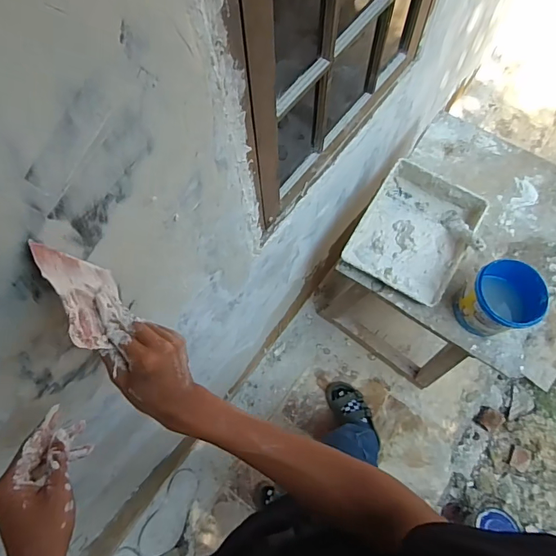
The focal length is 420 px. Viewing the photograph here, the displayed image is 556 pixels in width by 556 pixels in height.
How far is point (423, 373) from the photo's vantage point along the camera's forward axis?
4.746ft

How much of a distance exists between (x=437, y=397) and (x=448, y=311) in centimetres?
56.9

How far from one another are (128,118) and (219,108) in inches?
5.64

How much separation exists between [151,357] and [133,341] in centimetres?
2.5

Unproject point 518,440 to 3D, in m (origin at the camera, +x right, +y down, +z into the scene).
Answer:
(0.936, 0.633, 1.619)

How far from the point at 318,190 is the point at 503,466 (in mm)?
1334

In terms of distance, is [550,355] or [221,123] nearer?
[221,123]

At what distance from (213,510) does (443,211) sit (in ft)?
4.017

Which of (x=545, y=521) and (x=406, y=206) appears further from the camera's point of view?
(x=545, y=521)

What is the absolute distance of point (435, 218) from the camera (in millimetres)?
1196

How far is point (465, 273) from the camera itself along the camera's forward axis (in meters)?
1.140

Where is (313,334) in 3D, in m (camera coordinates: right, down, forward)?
(0.137, 0.220, 1.613)

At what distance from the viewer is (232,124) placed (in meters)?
0.545

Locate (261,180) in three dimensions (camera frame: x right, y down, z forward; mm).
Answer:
(-29, -169, 717)

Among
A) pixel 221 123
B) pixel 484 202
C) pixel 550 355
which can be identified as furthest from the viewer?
pixel 550 355

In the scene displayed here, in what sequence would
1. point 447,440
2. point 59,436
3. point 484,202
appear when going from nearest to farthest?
point 59,436
point 484,202
point 447,440

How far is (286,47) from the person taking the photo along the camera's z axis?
3.540ft

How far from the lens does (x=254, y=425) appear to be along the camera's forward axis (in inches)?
17.25

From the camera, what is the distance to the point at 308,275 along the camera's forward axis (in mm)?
1448

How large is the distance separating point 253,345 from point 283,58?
0.838m

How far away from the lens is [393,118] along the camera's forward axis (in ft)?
3.931

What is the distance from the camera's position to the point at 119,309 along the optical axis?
422 mm

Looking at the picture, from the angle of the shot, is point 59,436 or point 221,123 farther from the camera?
point 221,123
